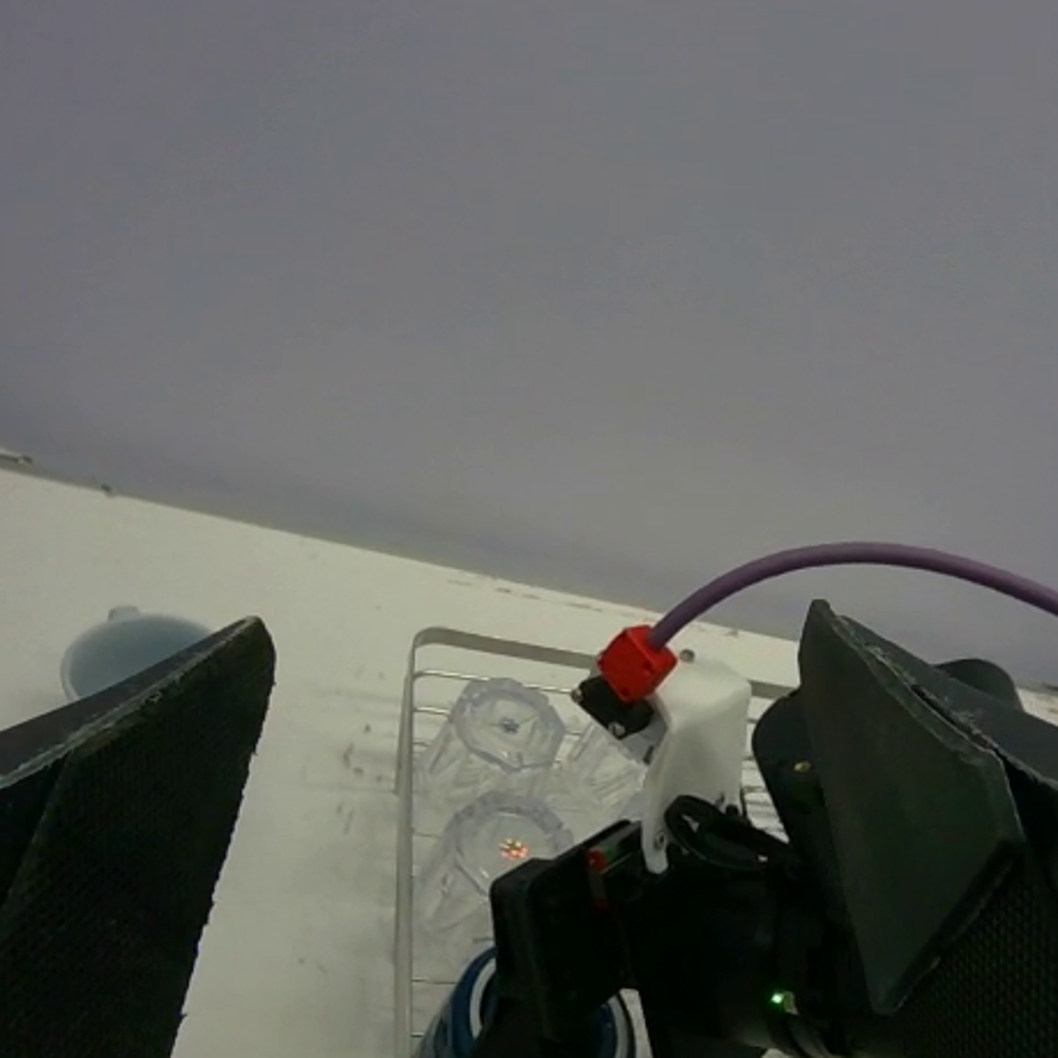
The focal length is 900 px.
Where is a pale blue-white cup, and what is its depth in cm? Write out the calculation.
Location: (134, 639)
Opposite edges: (61, 673), (176, 616)
Apparent span = sqrt((176 - 61)^2 + (673 - 616)^2) = 128 px
Physical span: about 6.6 cm
Depth = focal length * physical span / apparent span = 900 * 6.6 / 128 = 46.4 cm
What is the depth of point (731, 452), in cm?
81.2
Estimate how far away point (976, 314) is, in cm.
76.2
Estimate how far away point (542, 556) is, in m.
0.854
